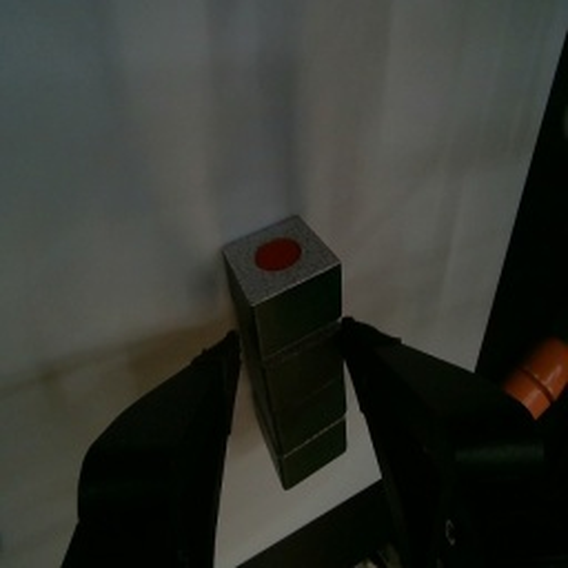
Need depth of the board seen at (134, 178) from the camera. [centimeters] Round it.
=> 10 cm
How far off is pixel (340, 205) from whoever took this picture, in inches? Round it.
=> 5 in
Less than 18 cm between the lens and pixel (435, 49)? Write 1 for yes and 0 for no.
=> 1
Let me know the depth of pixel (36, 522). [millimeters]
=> 137 mm
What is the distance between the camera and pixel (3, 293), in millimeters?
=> 100 mm
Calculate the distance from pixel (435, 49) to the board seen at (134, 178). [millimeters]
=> 105 mm
